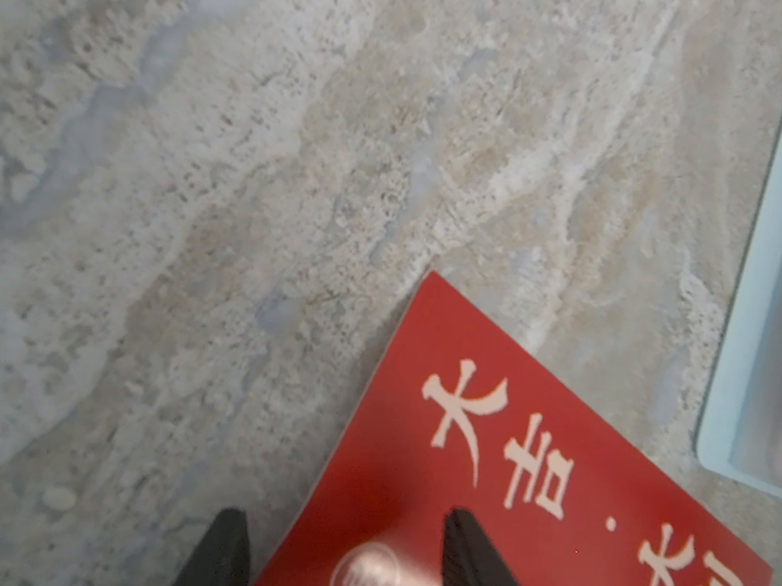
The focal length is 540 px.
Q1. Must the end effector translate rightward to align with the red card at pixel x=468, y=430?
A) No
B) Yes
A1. B

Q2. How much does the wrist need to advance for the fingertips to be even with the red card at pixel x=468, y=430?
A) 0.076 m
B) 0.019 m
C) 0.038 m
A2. B

